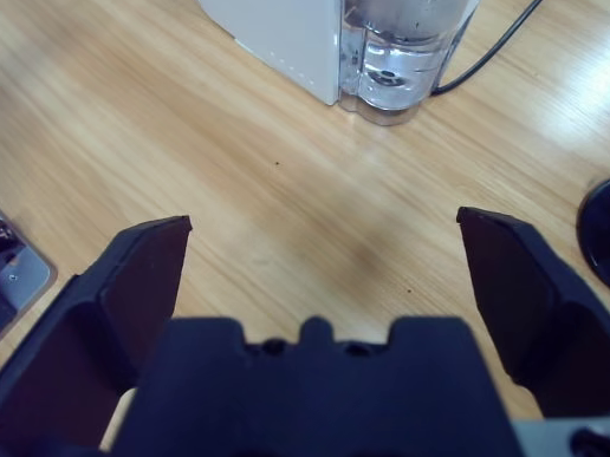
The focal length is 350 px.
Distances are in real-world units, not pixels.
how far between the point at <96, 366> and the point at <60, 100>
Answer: 37.2 centimetres.
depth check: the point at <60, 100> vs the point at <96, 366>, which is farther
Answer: The point at <60, 100>.
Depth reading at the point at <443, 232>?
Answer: 29.3 centimetres.
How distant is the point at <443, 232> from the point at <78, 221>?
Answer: 32.0 centimetres.
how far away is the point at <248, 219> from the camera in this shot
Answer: 30.8 centimetres.
